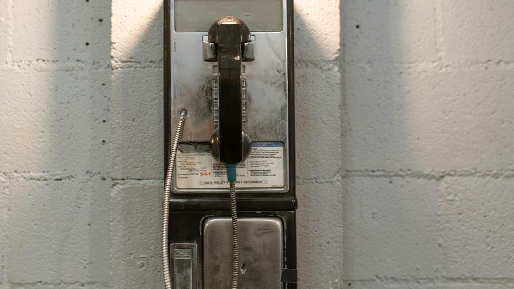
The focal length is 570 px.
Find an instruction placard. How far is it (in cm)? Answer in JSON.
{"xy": [215, 172], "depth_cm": 84.3}
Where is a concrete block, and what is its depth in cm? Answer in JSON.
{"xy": [136, 241], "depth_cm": 94.1}
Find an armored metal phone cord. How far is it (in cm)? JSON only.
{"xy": [166, 259], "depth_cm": 78.7}
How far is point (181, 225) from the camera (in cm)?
84.5
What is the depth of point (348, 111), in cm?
99.3
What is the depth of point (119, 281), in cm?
93.8
